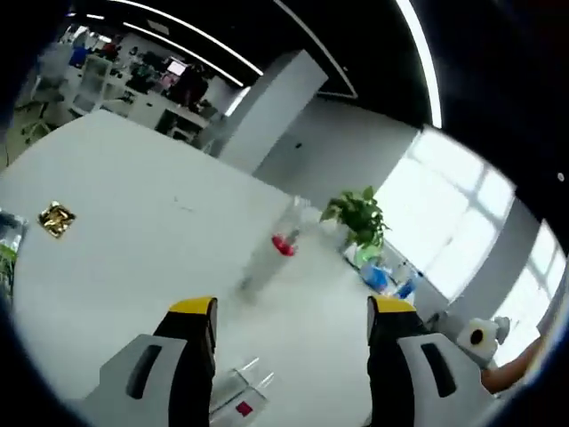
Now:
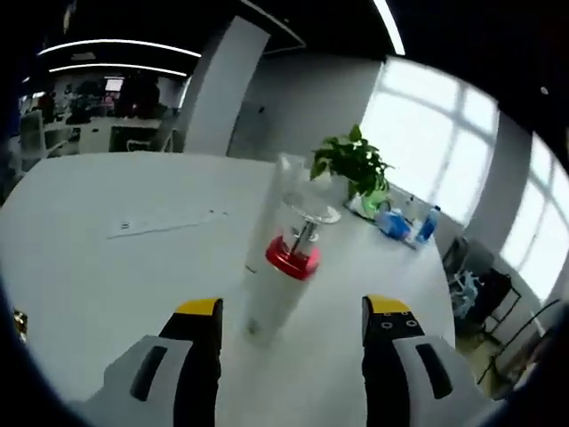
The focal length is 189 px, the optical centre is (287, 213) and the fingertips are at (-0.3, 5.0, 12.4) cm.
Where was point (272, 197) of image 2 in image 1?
[277, 225]
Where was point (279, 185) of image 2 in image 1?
[287, 217]
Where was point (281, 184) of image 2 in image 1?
[288, 216]
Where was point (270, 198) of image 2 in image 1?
[275, 226]
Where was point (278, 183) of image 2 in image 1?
[286, 215]
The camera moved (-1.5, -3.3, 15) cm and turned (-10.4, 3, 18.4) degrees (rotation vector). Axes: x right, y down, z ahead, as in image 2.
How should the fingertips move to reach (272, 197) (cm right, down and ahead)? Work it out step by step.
Match in image 1: (277, 225)
Lens distortion: small
Without the rotation = (277, 225) rotated by (10.4, -3, -18.4) degrees = (266, 195)
Disparity in x = 266 − 272 = -6 px, too small to triangulate
Depth ≈ 18.8 cm
Right of the camera = (x − centre x) × depth / focal length = (272 − 287) × 18.8 / 189 = -1.5 cm
Down from the camera = (y − centre y) × depth / focal length = (197 − 213) × 18.8 / 189 = -1.6 cm
From the fingertips = (right, down, depth) − fingertips = (-1.5, -1.6, 18.8) − (-0.3, 5.0, 12.4) = (-1.2, -6.6, 6.4) cm
Is that point where the fingertips would close? no
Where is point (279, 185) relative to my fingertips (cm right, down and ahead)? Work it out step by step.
Match in image 1: (287, 217)
Lens distortion: small
Without the rotation = (287, 217) rotated by (10.4, -3, -18.4) degrees = (273, 184)
Disparity in x = 273 − 279 = -6 px, too small to triangulate
Depth ≈ 18.4 cm
Right of the camera = (x − centre x) × depth / focal length = (279 − 287) × 18.4 / 189 = -0.8 cm
Down from the camera = (y − centre y) × depth / focal length = (185 − 213) × 18.4 / 189 = -2.7 cm
From the fingertips = (right, down, depth) − fingertips = (-0.8, -2.7, 18.4) − (-0.3, 5.0, 12.4) = (-0.5, -7.7, 6.0) cm
Is that point where the fingertips would close? no
